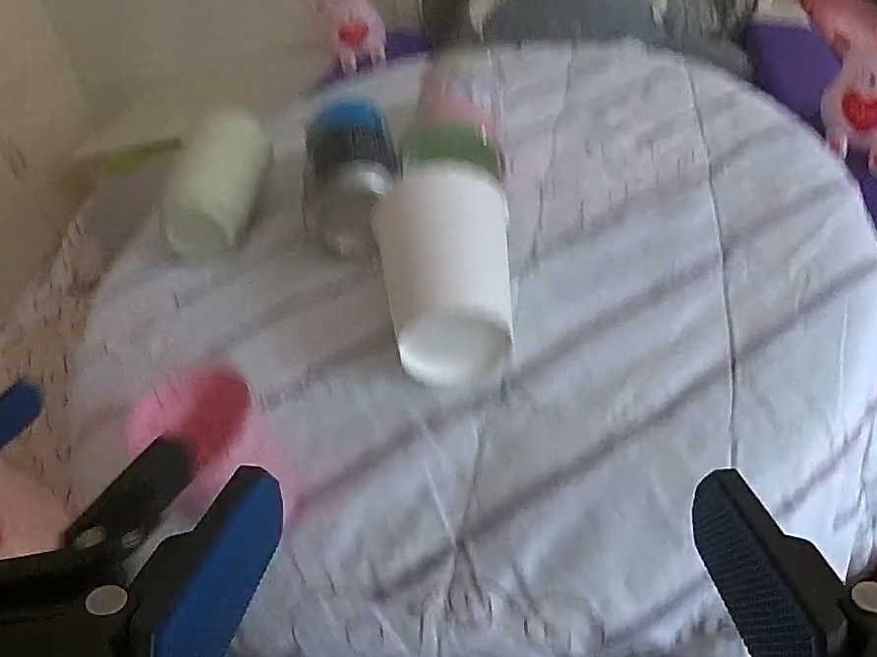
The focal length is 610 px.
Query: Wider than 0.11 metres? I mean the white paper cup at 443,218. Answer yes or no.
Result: No.
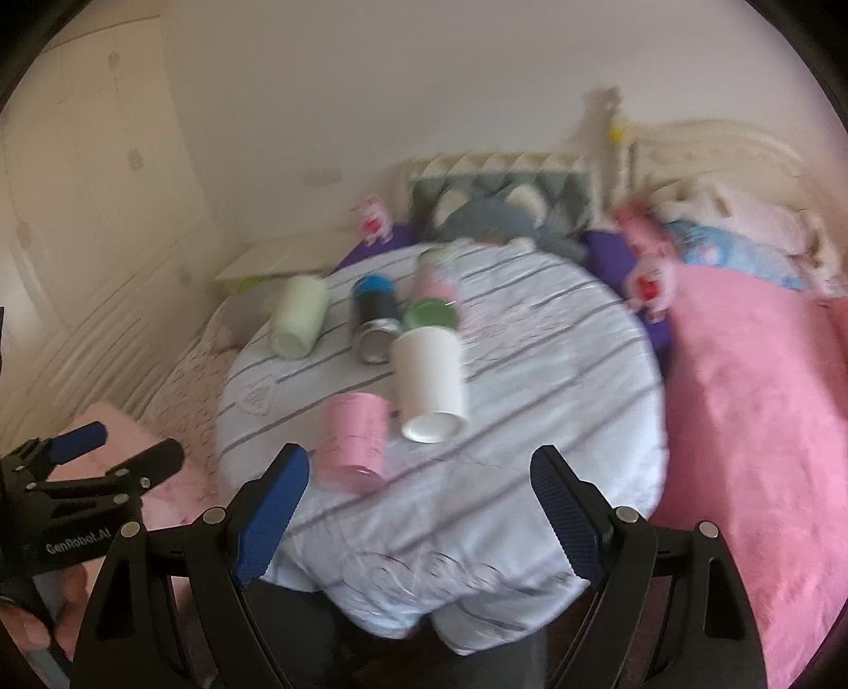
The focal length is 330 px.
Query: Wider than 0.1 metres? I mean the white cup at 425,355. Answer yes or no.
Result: No.
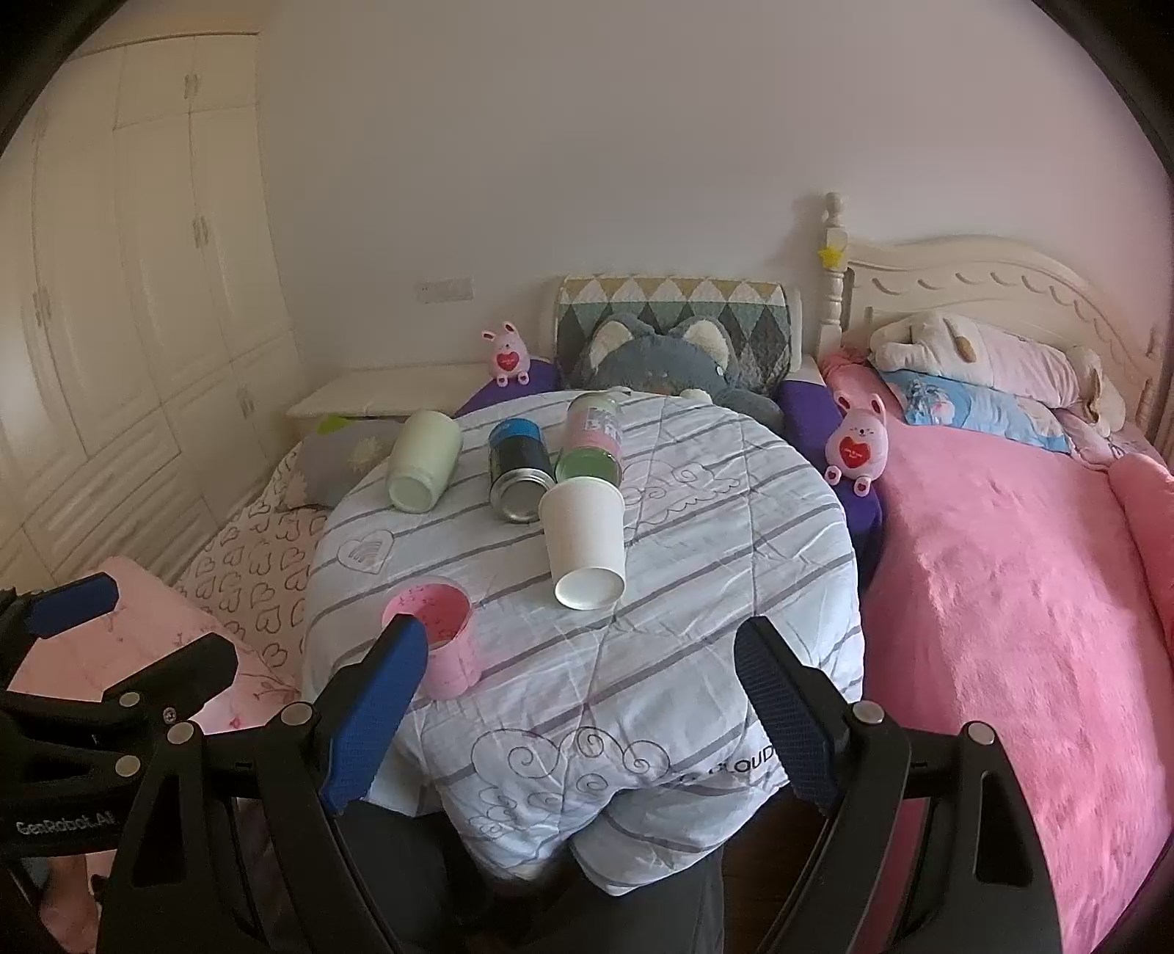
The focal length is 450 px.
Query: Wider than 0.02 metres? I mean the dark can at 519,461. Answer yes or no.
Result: Yes.
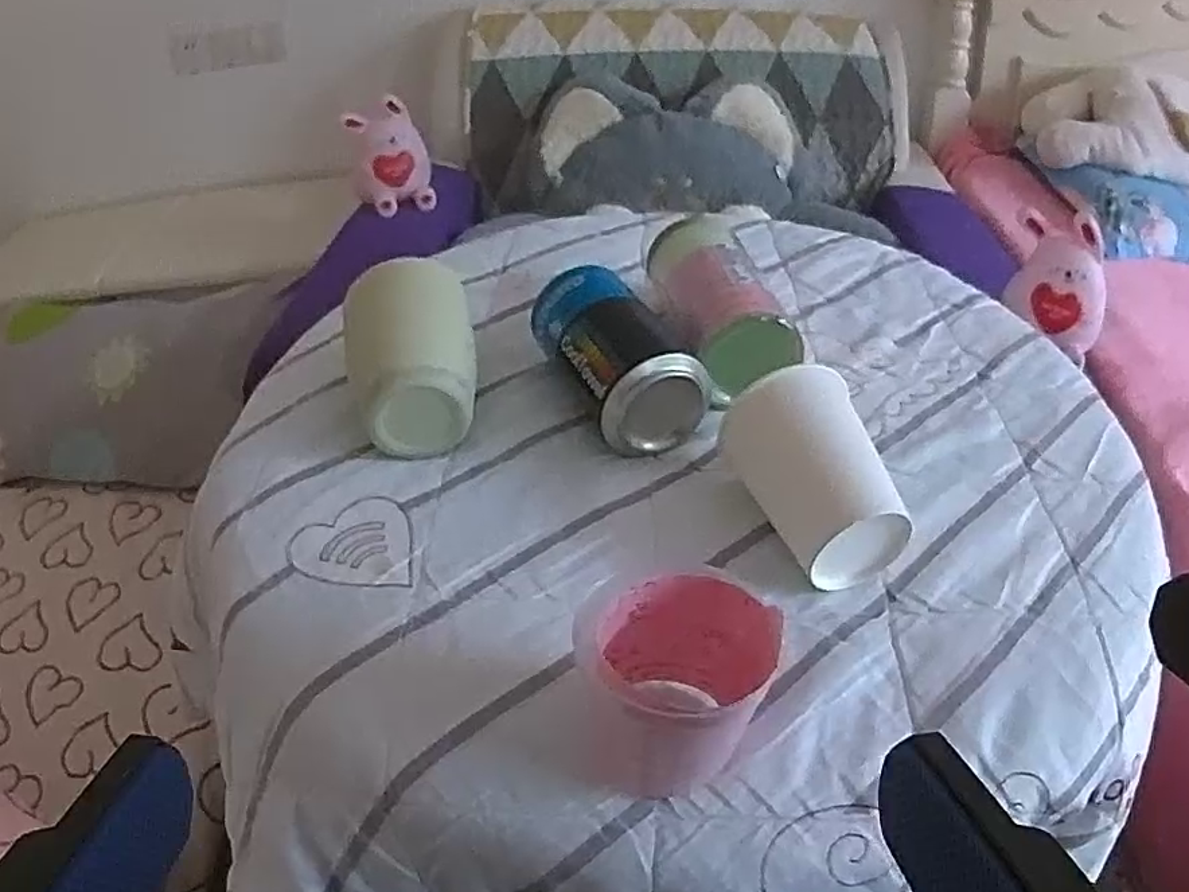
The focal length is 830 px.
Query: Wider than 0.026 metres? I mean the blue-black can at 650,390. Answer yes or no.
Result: Yes.
